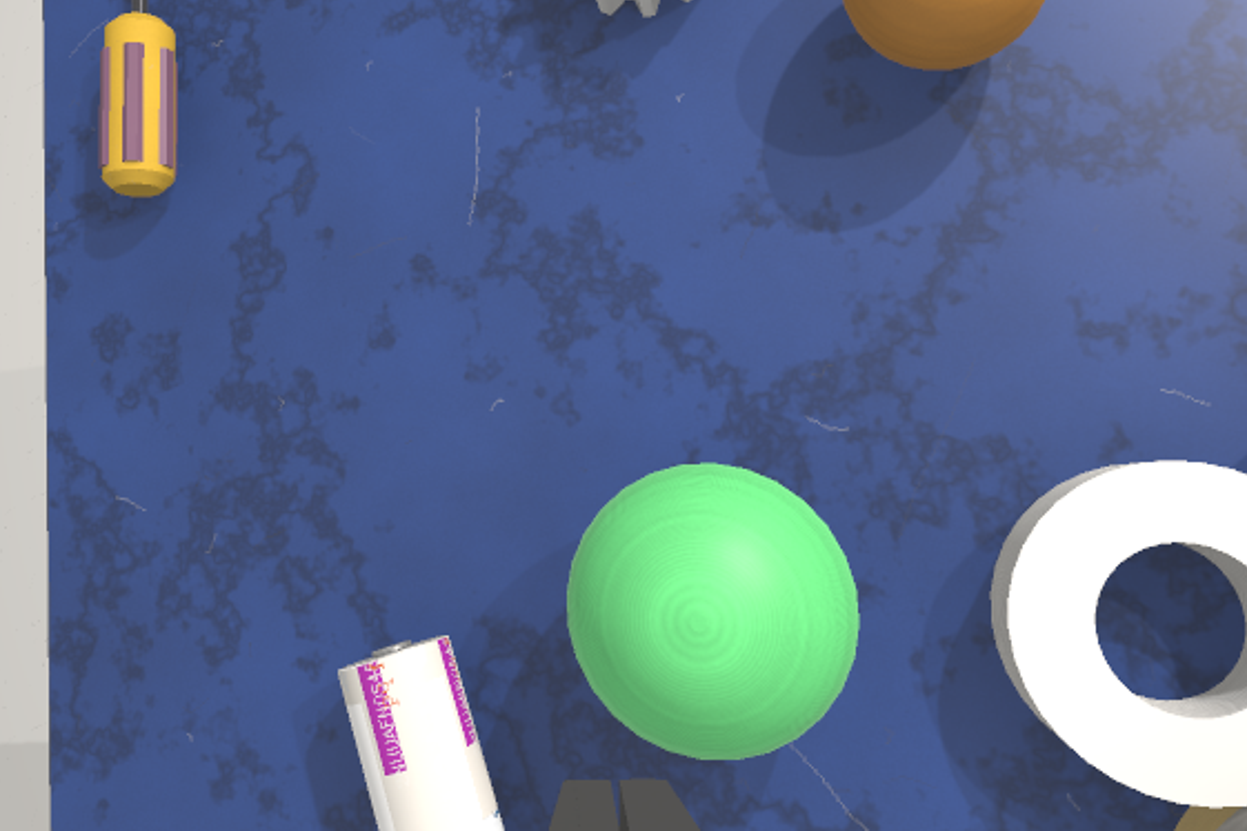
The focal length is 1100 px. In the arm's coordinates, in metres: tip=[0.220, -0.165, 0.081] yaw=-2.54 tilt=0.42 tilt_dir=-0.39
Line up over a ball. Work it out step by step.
Ball: at (712, 612)
Where the gripper would land: (690, 676)
Error right in the picture ≈ 0.005 m
Error up in the picture ≈ 0.010 m
Picture right, in the arm's axes = (cos(yaw), sin(yaw)) = (cos(-2.54), sin(-2.54)) = (-0.824, -0.566)
Picture up, in the arm's axes = (-sin(yaw), cos(yaw)) = (0.566, -0.824)
Move = error right × picture right + error up × picture up = 0.005 × (-0.824, -0.566) + 0.010 × (0.566, -0.824) = (0.002, -0.011) m
Target = tip + move = (0.220, -0.165) + (0.002, -0.011) = (0.222, -0.176) m
Distance to move = √(0.002² + (-0.011)²) = 0.011 m
Already lined up (within 0.02 m)? 0.011 < 0.02, so yes
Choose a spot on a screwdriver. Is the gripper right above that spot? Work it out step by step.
Screwdriver: at (138, 67)
Where the gripper would land: (690, 676)
Error right in the picture ≈ -0.139 m
Error up in the picture ≈ 0.142 m
Picture right, in the arm's axes = (cos(yaw), sin(yaw)) = (cos(-2.54), sin(-2.54)) = (-0.824, -0.566)
Picture up, in the arm's axes = (-sin(yaw), cos(yaw)) = (0.566, -0.824)
Move = error right × picture right + error up × picture up = -0.139 × (-0.824, -0.566) + 0.142 × (0.566, -0.824) = (0.195, -0.038) m
Target = tip + move = (0.220, -0.165) + (0.195, -0.038) = (0.415, -0.203) m
Distance to move = √(0.195² + (-0.038)²) = 0.199 m
Lined up (within 0.02 m)? 0.199 ≥ 0.02, so no
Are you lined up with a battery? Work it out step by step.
Battery: at (419, 741)
Where the gripper would land: (690, 676)
Error right in the picture ≈ -0.060 m
Error up in the picture ≈ -0.020 m
Picture right, in the arm's axes = (cos(yaw), sin(yaw)) = (cos(-2.54), sin(-2.54)) = (-0.824, -0.566)
Picture up, in the arm's axes = (-sin(yaw), cos(yaw)) = (0.566, -0.824)
Move = error right × picture right + error up × picture up = -0.060 × (-0.824, -0.566) + (-0.020) × (0.566, -0.824) = (0.038, 0.050) m
Target = tip + move = (0.220, -0.165) + (0.038, 0.050) = (0.258, -0.115) m
Distance to move = √(0.038² + 0.050²) = 0.063 m
Lined up (within 0.02 m)? 0.063 ≥ 0.02, so no
